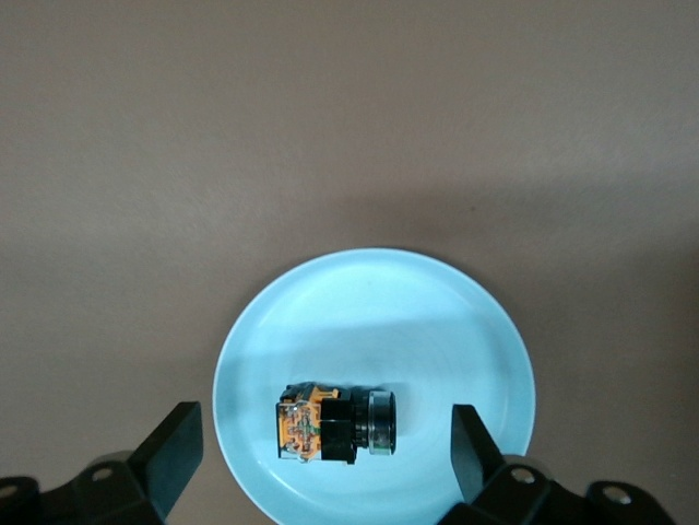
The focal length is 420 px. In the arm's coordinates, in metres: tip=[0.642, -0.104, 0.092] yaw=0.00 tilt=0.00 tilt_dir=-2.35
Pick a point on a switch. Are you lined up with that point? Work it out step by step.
Switch: at (333, 422)
Going straight down, the gripper lands at: (336, 356)
Offset right in the picture ~ -0.001 m
Offset up in the picture ~ -0.029 m
Picture right, in the arm's axes = (cos(yaw), sin(yaw)) = (cos(0.00), sin(0.00)) = (1.000, 0.000)
Picture up, in the arm's axes = (-sin(yaw), cos(yaw)) = (0.000, 1.000)
Move = offset right * picture right + offset up * picture up = -0.001 * (1.000, 0.000) + (-0.029) * (0.000, 1.000) = (-0.001, -0.029) m
Goal = tip + move = (0.642, -0.104) + (-0.001, -0.029) = (0.641, -0.133) m
Length of the move = sqrt((-0.001)**2 + (-0.029)**2) = 0.029 m
Lined up (within 0.02 m)? 0.029 >= 0.02, so no
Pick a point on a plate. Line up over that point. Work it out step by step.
Plate: at (371, 307)
Going straight down, the gripper lands at: (336, 356)
Offset right in the picture ~ 0.021 m
Offset up in the picture ~ 0.030 m
Picture right, in the arm's axes = (cos(yaw), sin(yaw)) = (cos(0.00), sin(0.00)) = (1.000, 0.000)
Picture up, in the arm's axes = (-sin(yaw), cos(yaw)) = (0.000, 1.000)
Move = offset right * picture right + offset up * picture up = 0.021 * (1.000, 0.000) + 0.030 * (0.000, 1.000) = (0.021, 0.030) m
Goal = tip + move = (0.642, -0.104) + (0.021, 0.030) = (0.663, -0.074) m
Length of the move = sqrt(0.021**2 + 0.030**2) = 0.037 m
Lined up before the move (within 0.02 m)? 0.037 >= 0.02, so no
